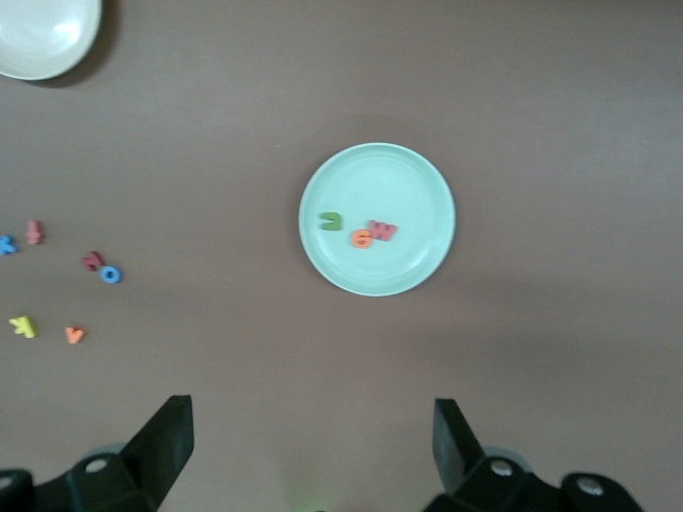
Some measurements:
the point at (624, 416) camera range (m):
0.604
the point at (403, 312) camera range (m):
0.584
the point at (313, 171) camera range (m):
0.547
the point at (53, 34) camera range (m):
0.515
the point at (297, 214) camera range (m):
0.560
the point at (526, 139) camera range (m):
0.528
